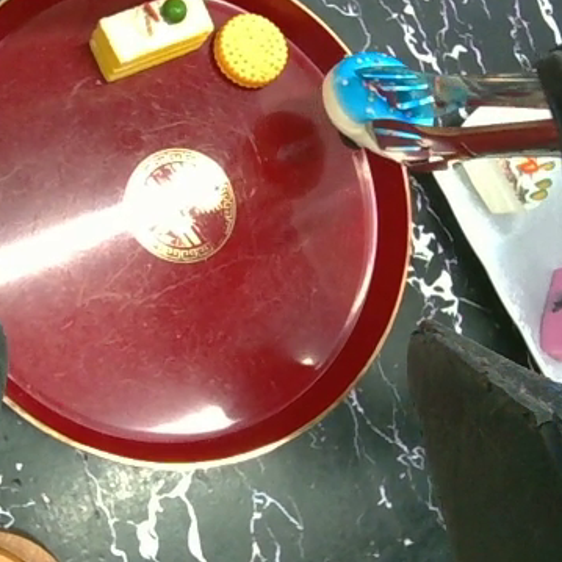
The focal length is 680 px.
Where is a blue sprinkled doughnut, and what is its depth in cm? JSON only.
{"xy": [378, 100], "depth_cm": 34.4}
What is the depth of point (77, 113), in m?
0.396
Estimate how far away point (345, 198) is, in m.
0.455
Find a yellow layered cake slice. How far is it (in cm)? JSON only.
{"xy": [151, 32], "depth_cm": 38.0}
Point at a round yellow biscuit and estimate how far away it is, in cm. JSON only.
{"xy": [251, 50], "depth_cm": 43.0}
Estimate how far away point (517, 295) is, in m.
0.493
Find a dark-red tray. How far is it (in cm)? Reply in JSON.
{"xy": [33, 177], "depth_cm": 38.2}
